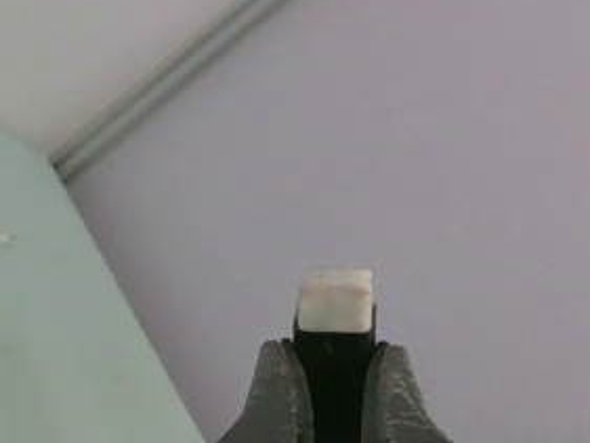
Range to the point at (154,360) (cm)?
92.3 centimetres
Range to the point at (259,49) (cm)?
103.3 centimetres
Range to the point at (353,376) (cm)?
12.9 centimetres
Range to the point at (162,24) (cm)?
99.8 centimetres
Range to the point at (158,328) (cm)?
99.8 centimetres
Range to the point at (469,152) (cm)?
90.8 centimetres
